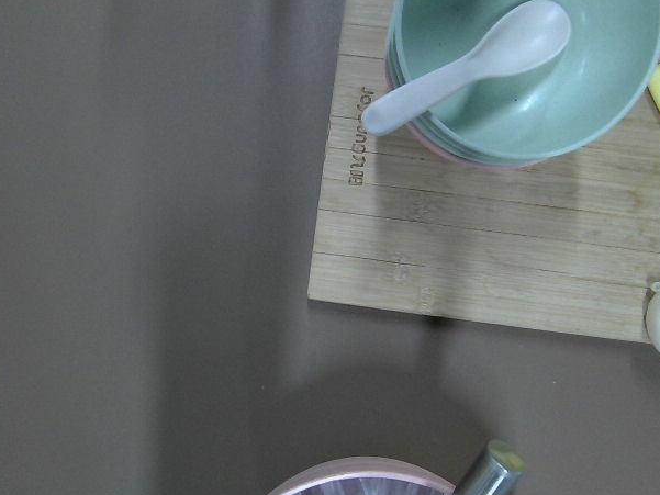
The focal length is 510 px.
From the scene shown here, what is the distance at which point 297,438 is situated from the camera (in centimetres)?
36.9

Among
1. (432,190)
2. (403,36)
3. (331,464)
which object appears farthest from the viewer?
(432,190)

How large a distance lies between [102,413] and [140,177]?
176mm

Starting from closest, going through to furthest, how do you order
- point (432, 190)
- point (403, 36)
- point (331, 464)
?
point (403, 36) → point (331, 464) → point (432, 190)

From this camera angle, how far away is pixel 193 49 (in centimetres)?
37.8

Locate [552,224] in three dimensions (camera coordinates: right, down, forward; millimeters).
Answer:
(159, -16, 363)

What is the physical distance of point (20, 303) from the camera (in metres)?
0.38

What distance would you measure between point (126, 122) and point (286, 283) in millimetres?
170

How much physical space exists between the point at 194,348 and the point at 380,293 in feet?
0.47

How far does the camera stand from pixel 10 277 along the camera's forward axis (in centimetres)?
37.8

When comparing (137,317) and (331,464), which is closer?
(331,464)

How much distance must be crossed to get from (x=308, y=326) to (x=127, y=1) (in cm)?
28.0

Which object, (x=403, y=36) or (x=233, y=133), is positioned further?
(x=233, y=133)

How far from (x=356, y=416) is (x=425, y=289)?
0.10m

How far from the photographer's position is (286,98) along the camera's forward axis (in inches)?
14.76

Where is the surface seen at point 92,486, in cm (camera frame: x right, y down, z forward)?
(-17.4, 17.6, 37.3)

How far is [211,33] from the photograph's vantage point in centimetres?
37.8

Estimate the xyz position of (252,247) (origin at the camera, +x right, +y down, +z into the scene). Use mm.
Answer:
(-57, 0, 373)

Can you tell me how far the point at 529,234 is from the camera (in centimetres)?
36.3

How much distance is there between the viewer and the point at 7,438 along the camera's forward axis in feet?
1.23

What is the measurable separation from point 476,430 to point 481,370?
0.04m

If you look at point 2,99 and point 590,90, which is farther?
point 2,99

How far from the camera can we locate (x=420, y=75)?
0.30m
